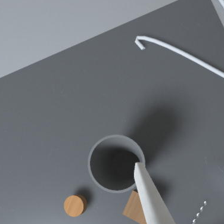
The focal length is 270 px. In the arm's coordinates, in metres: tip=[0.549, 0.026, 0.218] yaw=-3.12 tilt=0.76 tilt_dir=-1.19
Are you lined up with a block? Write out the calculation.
Block: pixel (135, 208)
Spot straight below the gripper: (128, 170)
Offset right in the picture ≈ 0.012 m
Offset up in the picture ≈ -0.051 m
Picture right, in the arm's axes = (cos(yaw), sin(yaw)) = (cos(-3.12), sin(-3.12)) = (-1.000, -0.022)
Picture up, in the arm's axes = (-sin(yaw), cos(yaw)) = (0.022, -1.000)
Move = offset right · picture right + offset up · picture up = 0.012 · (-1.000, -0.022) + (-0.051) · (0.022, -1.000) = (-0.013, 0.051) m
Goal = tip + move = (0.549, 0.026) + (-0.013, 0.051) = (0.536, 0.077) m
Length of the move = √((-0.013)² + 0.051²) = 0.053 m
Lined up (within 0.02 m)? 0.053 ≥ 0.02, so no
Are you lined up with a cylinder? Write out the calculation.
Cylinder: pixel (75, 205)
Spot straight below the gripper: (128, 170)
Offset right in the picture ≈ -0.079 m
Offset up in the picture ≈ -0.051 m
Picture right, in the arm's axes = (cos(yaw), sin(yaw)) = (cos(-3.12), sin(-3.12)) = (-1.000, -0.022)
Picture up, in the arm's axes = (-sin(yaw), cos(yaw)) = (0.022, -1.000)
Move = offset right · picture right + offset up · picture up = -0.079 · (-1.000, -0.022) + (-0.051) · (0.022, -1.000) = (0.078, 0.053) m
Goal = tip + move = (0.549, 0.026) + (0.078, 0.053) = (0.627, 0.079) m
Length of the move = √(0.078² + 0.053²) = 0.094 m
Lined up (within 0.02 m)? 0.094 ≥ 0.02, so no
